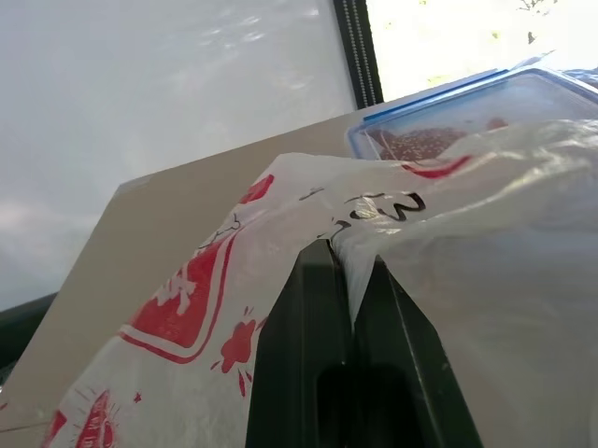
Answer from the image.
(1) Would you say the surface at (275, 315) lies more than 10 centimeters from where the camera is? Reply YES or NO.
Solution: NO
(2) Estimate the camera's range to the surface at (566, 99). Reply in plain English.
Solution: About 30.5 centimeters.
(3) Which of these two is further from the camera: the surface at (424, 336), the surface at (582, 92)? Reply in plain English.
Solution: The surface at (582, 92), I'd say.
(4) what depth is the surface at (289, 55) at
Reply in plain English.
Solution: 69.0 centimeters or so.
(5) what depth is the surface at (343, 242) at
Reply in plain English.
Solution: I'd estimate 7.9 centimeters.
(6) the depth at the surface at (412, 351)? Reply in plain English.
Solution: About 6.0 centimeters from the camera.
